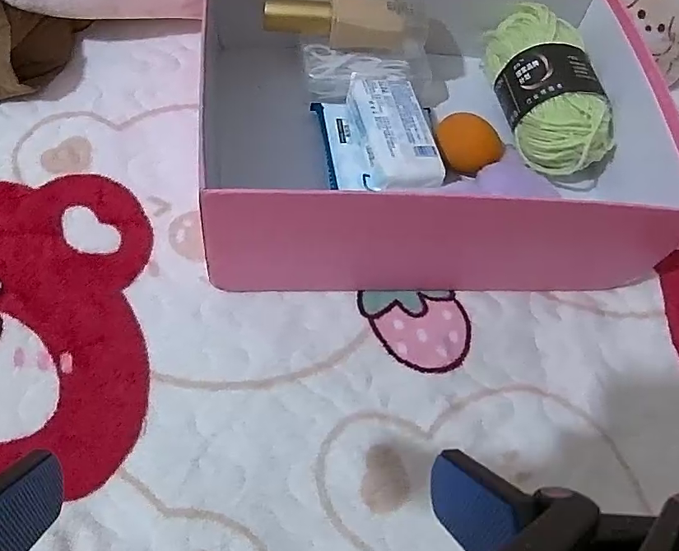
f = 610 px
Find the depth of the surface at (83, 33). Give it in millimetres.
The camera is 427 mm from the surface at (83, 33).
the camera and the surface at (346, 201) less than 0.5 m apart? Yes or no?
Yes
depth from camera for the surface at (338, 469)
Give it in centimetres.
Estimated at 32.0 cm.
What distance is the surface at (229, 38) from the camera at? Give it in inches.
16.6 in.
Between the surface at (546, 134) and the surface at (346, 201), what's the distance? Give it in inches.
About 7.3 in, straight-line.
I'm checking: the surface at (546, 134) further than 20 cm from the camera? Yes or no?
Yes
